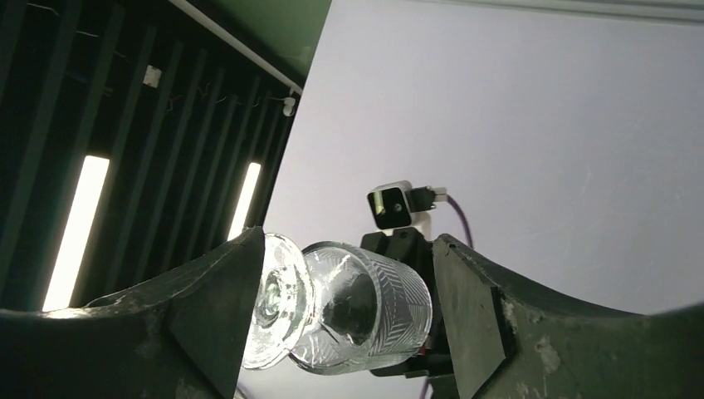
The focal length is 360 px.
Operator: how far is the surface at (246, 104) from the surface at (514, 204) in real life
In centimeters, please. Tell me briefly.
Robot: Roughly 193.6cm in a straight line.
Operator: From this vantage point, how far off is the surface at (558, 269), in centimeters? Answer in a sentence.
Robot: That's 65.0cm.
Operator: distance the surface at (66, 91) and the surface at (666, 272)
In centimeters, please. Tell me briefly.
Robot: Somewhere around 191.7cm.
Operator: For the surface at (598, 256) and the surface at (344, 131), whose distance to the camera is larger? Answer in a sentence.
Robot: The surface at (344, 131) is further away.
Operator: What's the z-distance of the surface at (514, 204) from the camera, in centimeters? Tell me briefly.
Robot: About 68.2cm.
